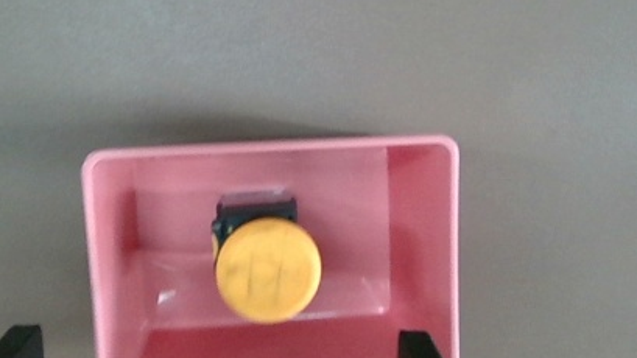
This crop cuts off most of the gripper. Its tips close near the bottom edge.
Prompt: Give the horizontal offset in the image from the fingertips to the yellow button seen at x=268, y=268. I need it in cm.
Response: right: 1.2 centimetres

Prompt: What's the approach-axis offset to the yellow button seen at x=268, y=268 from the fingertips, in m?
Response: 0.058 metres

